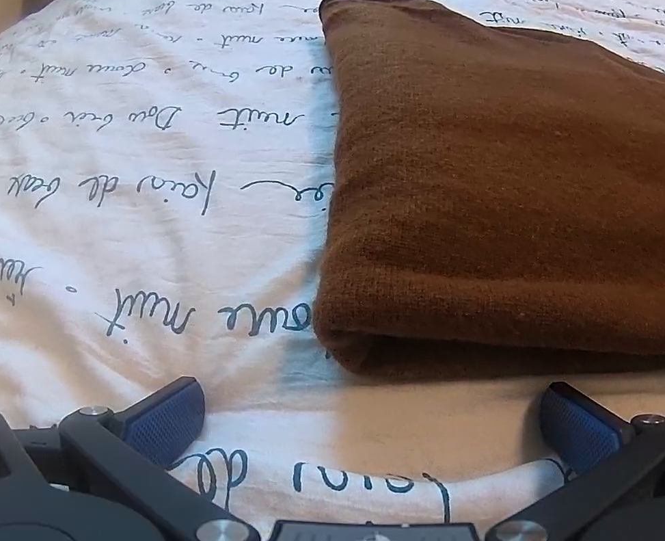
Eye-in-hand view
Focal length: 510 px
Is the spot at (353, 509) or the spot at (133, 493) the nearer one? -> the spot at (133, 493)
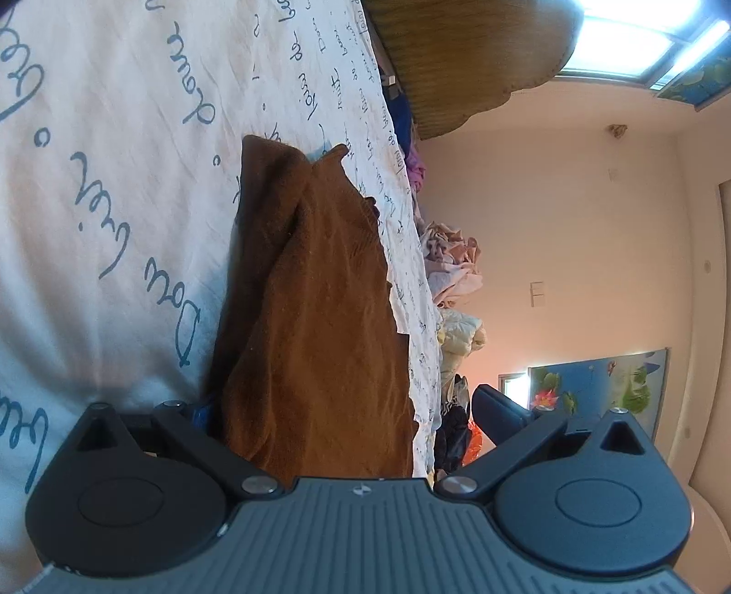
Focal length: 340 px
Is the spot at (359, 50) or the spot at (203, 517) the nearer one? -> the spot at (203, 517)
